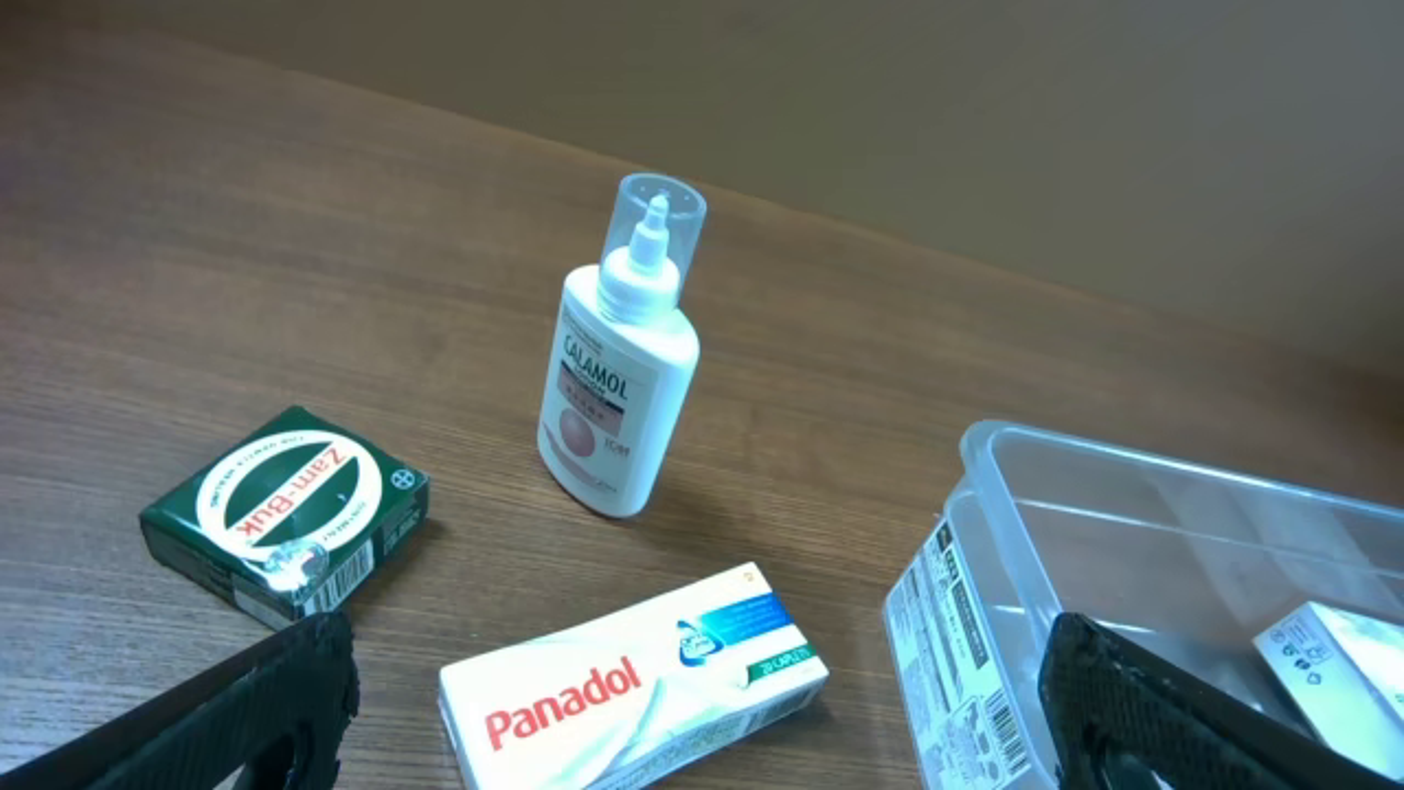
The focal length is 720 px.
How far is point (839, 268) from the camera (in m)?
0.556
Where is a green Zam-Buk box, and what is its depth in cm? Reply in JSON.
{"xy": [279, 527], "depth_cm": 23.0}
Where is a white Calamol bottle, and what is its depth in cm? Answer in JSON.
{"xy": [626, 350], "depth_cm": 24.9}
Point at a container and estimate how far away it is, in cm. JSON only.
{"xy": [1172, 547], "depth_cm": 28.1}
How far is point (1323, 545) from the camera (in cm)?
27.8
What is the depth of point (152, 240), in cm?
35.5
